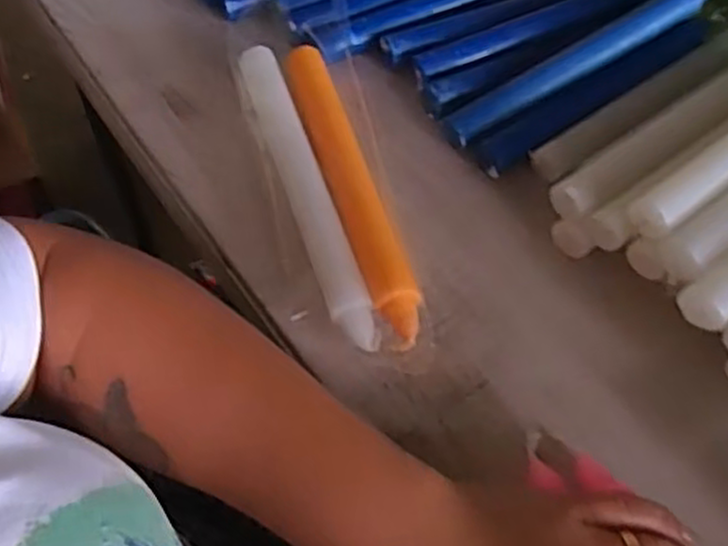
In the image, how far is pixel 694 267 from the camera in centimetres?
36.4

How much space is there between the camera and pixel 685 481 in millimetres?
375

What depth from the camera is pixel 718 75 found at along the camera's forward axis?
463 millimetres

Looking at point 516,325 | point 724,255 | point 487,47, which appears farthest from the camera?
point 487,47

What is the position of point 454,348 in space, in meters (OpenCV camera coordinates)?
(0.046, 0.038, 0.393)

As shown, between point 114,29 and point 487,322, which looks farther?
point 114,29

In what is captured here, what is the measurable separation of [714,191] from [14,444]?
1.113ft

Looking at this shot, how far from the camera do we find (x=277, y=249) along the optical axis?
1.361ft

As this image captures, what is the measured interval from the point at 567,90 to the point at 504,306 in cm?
14.9

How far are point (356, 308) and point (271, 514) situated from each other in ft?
0.351

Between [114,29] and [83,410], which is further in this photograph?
[114,29]

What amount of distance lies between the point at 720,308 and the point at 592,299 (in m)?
0.072

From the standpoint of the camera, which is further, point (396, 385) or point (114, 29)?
point (114, 29)

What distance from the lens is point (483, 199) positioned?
44.6cm

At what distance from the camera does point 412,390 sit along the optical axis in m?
0.379

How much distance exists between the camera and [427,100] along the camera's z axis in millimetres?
462

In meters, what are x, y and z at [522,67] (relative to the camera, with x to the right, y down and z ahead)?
(0.099, -0.130, 0.464)

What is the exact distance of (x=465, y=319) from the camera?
0.404 metres

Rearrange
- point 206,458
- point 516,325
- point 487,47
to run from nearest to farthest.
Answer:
point 206,458 < point 516,325 < point 487,47

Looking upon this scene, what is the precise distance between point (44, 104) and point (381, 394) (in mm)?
1170

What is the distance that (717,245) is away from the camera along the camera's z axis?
0.367m

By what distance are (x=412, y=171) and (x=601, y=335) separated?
5.60 inches

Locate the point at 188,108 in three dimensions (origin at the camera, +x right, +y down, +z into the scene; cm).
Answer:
(-11.4, -10.6, 46.4)
